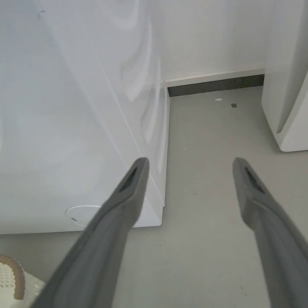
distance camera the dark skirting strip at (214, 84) 76.0 centimetres.
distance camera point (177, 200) 51.0 centimetres.
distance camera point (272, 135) 56.0 centimetres.
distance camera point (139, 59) 41.8 centimetres.
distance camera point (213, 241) 42.6 centimetres.
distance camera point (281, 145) 48.3 centimetres.
